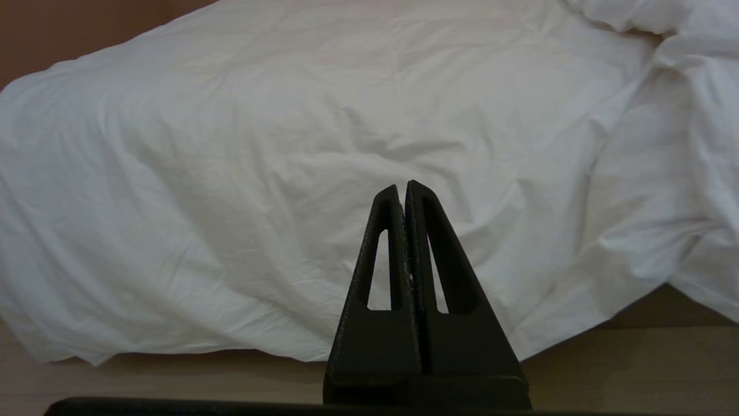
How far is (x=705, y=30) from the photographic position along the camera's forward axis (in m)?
0.42

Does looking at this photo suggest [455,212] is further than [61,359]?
No

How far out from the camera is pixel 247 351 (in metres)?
0.82

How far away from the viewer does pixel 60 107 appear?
0.57 metres

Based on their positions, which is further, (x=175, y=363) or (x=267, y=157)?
(x=175, y=363)

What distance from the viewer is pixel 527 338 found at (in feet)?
1.49

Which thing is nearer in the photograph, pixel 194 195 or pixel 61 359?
pixel 194 195

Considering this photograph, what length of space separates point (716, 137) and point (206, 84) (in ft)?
2.01

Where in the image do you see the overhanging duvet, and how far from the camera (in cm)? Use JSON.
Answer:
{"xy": [288, 144], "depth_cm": 51.8}

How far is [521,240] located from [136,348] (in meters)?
0.65

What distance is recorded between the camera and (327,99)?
0.53m

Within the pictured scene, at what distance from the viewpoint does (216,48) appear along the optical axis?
2.428ft

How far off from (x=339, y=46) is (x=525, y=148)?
0.40 meters

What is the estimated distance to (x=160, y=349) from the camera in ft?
2.11

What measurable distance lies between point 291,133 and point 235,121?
82mm

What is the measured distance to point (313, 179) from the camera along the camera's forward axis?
51.5 cm

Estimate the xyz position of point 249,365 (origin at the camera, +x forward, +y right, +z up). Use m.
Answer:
(0.806, -0.262, -0.326)

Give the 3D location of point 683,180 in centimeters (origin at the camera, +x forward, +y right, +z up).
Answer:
(34.3, 28.6, 3.0)
